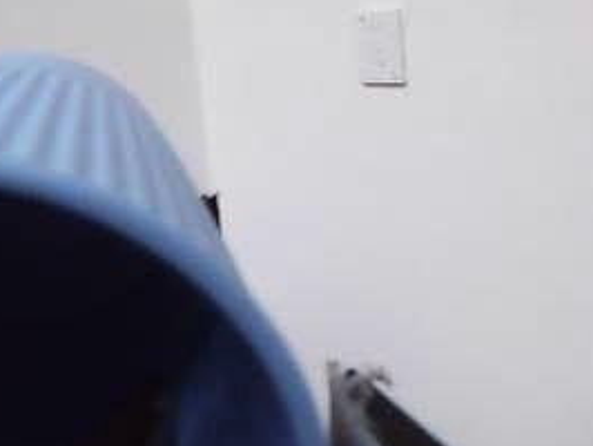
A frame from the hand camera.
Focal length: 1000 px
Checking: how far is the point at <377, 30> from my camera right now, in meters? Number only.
1.10
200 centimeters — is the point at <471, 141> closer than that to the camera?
yes
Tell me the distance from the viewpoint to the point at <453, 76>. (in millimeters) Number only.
1033
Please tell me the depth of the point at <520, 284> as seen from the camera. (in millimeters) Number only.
1033
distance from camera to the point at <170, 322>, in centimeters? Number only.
18
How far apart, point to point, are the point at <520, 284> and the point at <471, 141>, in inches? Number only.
6
